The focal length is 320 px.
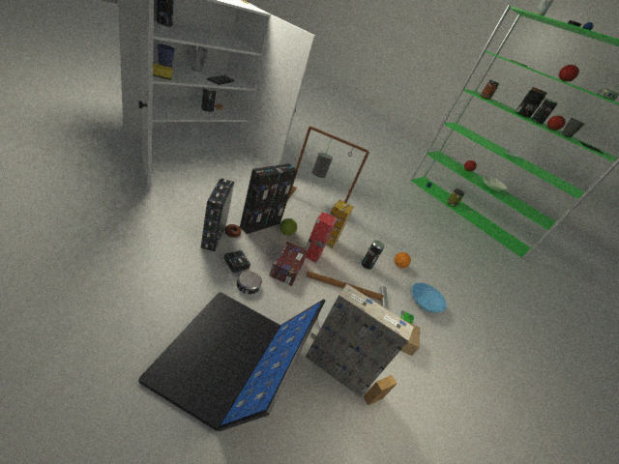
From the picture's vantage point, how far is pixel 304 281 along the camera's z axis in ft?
4.125

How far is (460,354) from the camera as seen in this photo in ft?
3.982

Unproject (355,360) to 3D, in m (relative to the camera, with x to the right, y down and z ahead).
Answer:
(0.128, 0.357, 0.904)

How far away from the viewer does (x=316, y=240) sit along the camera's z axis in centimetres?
130.3

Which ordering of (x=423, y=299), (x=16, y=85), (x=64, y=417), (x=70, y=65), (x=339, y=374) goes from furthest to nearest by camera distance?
1. (x=70, y=65)
2. (x=16, y=85)
3. (x=423, y=299)
4. (x=339, y=374)
5. (x=64, y=417)

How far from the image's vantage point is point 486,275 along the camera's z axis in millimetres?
1699

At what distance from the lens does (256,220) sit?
1.357m

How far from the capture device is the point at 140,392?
796 millimetres

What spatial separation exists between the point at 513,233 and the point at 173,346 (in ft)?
7.279

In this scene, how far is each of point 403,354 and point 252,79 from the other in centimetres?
152.6

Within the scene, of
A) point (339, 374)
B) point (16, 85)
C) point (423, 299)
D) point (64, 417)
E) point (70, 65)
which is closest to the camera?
point (64, 417)

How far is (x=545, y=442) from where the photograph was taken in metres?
1.033

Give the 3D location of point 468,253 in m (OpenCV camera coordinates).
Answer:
(0.889, 0.122, 1.812)

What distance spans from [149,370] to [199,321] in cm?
18.9

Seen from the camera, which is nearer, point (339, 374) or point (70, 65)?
point (339, 374)

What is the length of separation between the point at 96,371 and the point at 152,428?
0.205m

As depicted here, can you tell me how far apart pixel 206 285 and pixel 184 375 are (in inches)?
12.66

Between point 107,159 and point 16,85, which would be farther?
point 16,85

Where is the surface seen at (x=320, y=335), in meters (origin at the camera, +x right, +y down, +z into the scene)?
(0.032, 0.299, 0.933)

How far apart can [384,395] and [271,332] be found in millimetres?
388

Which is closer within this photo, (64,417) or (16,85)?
(64,417)

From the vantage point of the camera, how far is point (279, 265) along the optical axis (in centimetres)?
118.8

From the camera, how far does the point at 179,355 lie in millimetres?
883
